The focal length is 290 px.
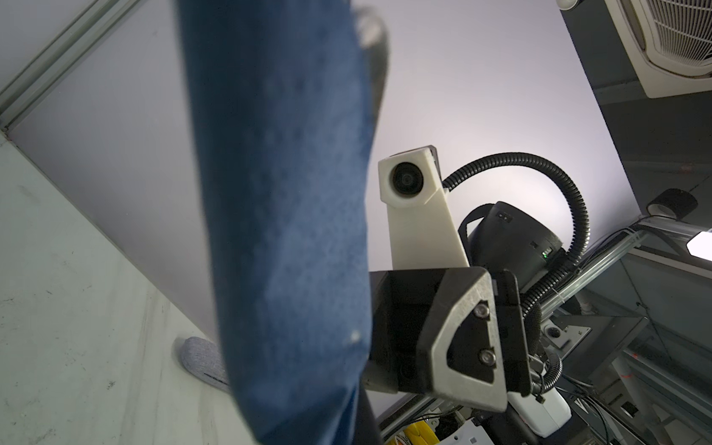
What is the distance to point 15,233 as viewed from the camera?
33.9cm

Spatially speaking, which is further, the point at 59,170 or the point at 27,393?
the point at 59,170

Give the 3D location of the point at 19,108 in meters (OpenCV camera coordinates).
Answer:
(-0.593, -0.187, 0.442)

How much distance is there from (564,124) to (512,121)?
12.2cm

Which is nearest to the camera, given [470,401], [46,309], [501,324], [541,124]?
[470,401]

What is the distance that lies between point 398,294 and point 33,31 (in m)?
0.69

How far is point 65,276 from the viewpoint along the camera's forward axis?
1.202 ft

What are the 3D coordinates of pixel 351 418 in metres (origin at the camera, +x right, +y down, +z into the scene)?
(-0.001, 0.043, 0.069)

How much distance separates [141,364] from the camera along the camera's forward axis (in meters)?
0.39

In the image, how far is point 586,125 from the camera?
0.68m

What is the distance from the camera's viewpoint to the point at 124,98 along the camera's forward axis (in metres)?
0.48

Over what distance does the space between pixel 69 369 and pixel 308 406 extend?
427 mm

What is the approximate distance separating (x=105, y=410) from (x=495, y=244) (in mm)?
458

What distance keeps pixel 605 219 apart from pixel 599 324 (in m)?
0.23

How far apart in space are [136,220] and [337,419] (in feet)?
2.11

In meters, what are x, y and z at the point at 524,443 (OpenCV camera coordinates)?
(0.219, 0.272, 0.409)

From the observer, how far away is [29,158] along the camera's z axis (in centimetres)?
43.9

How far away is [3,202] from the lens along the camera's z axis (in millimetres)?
346

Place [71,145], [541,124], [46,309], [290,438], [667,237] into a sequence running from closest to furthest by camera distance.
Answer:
[290,438], [46,309], [71,145], [541,124], [667,237]

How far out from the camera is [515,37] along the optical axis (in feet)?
1.96

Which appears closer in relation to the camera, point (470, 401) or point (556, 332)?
point (470, 401)

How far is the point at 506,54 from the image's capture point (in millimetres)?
602

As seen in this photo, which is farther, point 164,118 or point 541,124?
point 541,124
